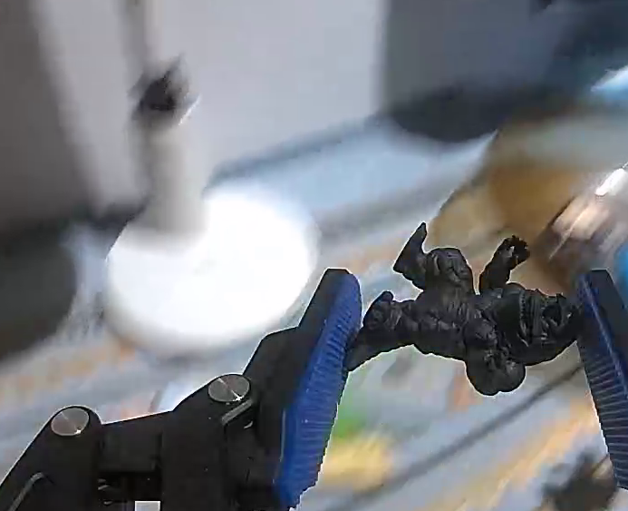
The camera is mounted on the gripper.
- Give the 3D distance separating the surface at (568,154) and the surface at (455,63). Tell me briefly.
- Around 150 mm, point to point.
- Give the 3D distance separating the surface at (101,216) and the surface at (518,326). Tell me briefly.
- Around 411 mm, point to point.
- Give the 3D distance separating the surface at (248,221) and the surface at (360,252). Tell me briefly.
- Around 88 mm, point to point.
